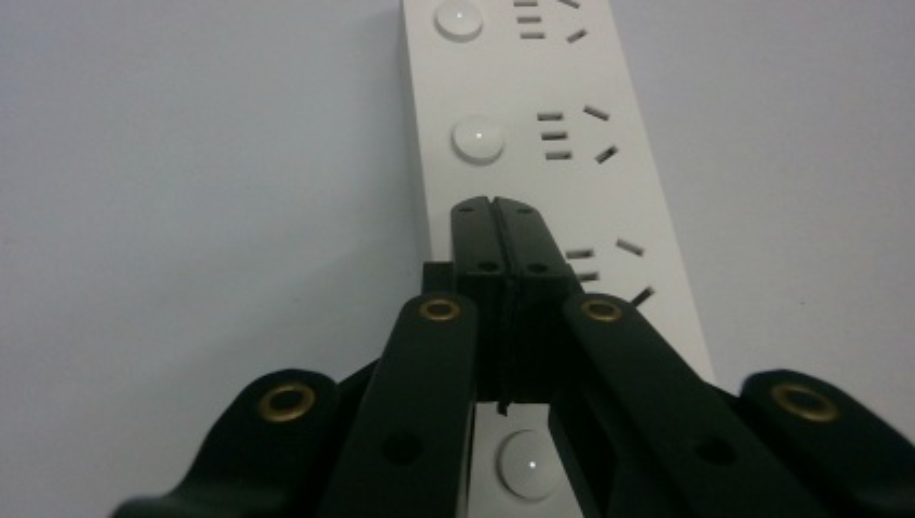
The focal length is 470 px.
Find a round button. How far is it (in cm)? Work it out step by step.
Pixel: (456, 26)
Edge pixels: (436, 21), (482, 21)
Apparent size = 482 − 436 = 46 px
Physical size ≈ 1.4 cm
Depth = focal length × physical size ÷ apparent size = 470 × 1.4 ÷ 46 = 14.3 cm
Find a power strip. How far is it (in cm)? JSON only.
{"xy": [529, 134], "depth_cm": 13.6}
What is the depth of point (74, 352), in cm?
13.4
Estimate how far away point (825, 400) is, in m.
0.061
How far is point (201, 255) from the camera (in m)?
0.147
